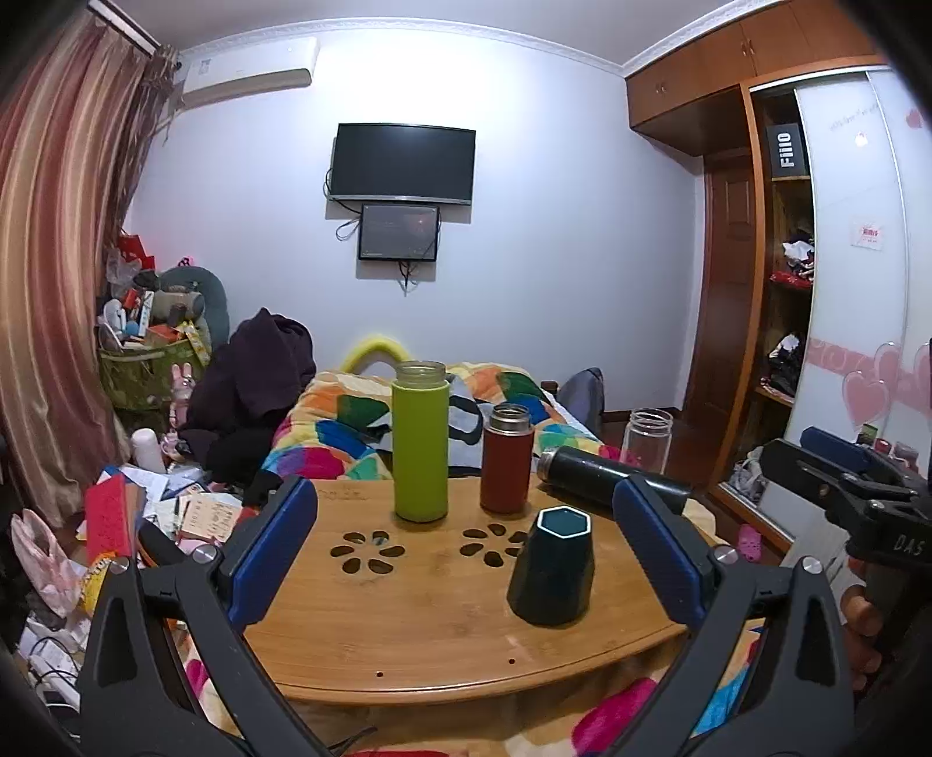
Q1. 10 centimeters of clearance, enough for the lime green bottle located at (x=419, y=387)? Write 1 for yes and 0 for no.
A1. 1

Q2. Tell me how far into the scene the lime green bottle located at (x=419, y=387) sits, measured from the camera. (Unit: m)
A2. 0.356 meters

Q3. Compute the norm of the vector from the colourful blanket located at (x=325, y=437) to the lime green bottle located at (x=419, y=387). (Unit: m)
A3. 0.523 meters

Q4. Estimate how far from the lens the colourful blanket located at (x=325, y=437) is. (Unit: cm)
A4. 77.8 centimeters

